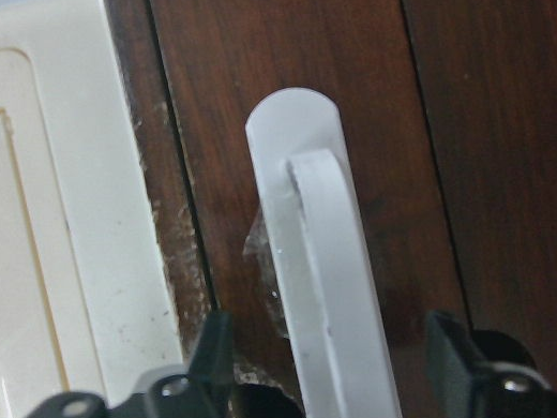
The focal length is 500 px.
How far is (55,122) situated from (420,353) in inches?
5.55

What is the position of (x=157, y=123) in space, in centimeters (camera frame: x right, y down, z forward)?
(-3.8, -2.7, 16.0)

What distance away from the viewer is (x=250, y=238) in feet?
0.529

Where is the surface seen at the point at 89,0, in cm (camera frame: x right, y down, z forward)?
(-6.2, -6.8, 16.4)

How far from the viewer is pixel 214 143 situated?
0.160m

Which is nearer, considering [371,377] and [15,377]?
[371,377]

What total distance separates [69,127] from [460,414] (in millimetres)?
141

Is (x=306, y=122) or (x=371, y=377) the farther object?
(x=306, y=122)

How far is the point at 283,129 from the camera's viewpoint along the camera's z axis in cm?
15.5

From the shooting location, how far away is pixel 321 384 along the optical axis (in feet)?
0.506

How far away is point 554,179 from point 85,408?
15.2 centimetres

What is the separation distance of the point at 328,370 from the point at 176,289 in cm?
5.4

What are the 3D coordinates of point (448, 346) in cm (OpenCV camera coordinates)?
(4.2, 3.4, 12.5)

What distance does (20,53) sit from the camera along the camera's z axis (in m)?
0.163

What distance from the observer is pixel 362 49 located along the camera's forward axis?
16.1 centimetres

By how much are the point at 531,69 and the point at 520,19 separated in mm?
17

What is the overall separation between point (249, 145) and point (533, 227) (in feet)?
0.321

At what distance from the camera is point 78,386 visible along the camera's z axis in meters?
0.167

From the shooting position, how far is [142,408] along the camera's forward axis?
0.106 m

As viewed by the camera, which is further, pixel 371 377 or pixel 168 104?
pixel 168 104

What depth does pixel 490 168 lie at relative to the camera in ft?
0.536
